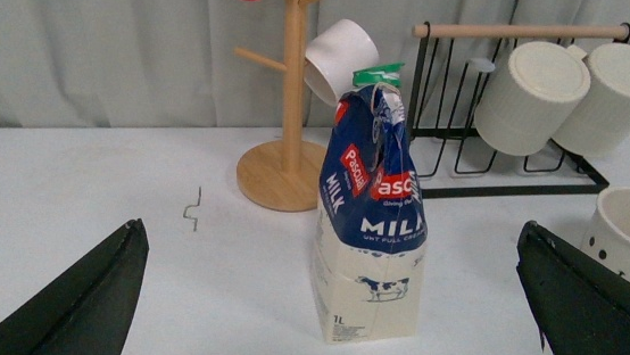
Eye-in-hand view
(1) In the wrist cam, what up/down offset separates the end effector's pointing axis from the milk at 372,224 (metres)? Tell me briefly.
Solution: Target offset 0.122 m down.
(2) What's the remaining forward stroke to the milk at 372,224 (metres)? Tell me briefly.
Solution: 0.136 m along the approach axis.
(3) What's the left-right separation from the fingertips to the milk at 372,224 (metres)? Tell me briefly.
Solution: Roughly 0.046 m right for the milk at 372,224.
